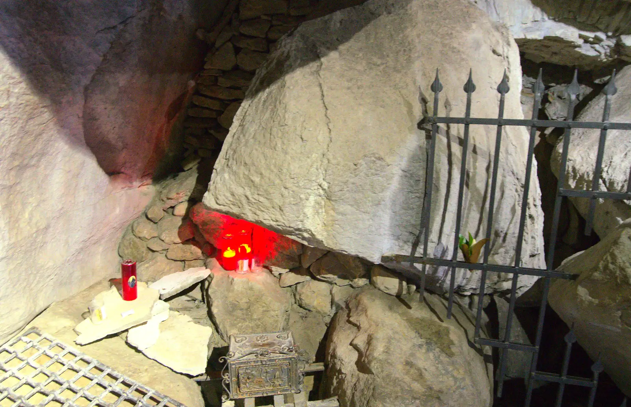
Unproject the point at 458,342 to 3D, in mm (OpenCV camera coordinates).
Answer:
(955, 929, 3109)

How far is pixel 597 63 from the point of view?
3912mm

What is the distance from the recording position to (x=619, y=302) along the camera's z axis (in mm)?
2584

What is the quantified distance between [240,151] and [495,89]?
185 centimetres

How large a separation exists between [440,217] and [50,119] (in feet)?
8.90

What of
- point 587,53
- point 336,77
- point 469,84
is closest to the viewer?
point 469,84

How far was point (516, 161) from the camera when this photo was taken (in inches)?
129

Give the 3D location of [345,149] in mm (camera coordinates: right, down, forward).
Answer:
(190, -342, 2924)

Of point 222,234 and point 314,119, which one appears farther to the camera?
point 222,234

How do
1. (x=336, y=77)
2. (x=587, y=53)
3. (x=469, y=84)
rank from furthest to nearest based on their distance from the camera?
(x=587, y=53), (x=336, y=77), (x=469, y=84)

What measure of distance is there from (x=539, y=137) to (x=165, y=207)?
3481 millimetres

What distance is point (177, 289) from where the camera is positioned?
3.85 metres

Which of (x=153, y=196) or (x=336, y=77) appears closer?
(x=336, y=77)

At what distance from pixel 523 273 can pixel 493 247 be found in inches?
17.7

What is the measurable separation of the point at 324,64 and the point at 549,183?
2.46m

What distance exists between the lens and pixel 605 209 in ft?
11.5

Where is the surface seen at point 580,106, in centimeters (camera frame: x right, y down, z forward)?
(238, -87, 417)

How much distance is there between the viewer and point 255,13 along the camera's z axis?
4.02 meters

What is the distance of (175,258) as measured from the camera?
418 centimetres

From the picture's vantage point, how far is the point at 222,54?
13.6 ft

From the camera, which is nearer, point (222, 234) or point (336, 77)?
point (336, 77)

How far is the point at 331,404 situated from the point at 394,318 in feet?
2.36

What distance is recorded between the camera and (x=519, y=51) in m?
3.78
